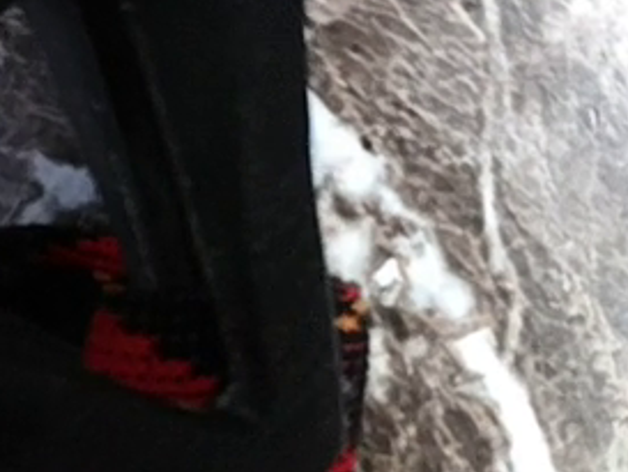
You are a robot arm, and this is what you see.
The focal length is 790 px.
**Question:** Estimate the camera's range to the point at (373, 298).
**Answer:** 10.4 cm, roughly.

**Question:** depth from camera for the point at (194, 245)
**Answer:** Approximately 6.9 cm.

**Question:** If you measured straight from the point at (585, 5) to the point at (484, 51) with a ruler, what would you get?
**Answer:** It comes to 1.5 cm.

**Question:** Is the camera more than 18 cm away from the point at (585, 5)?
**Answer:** no

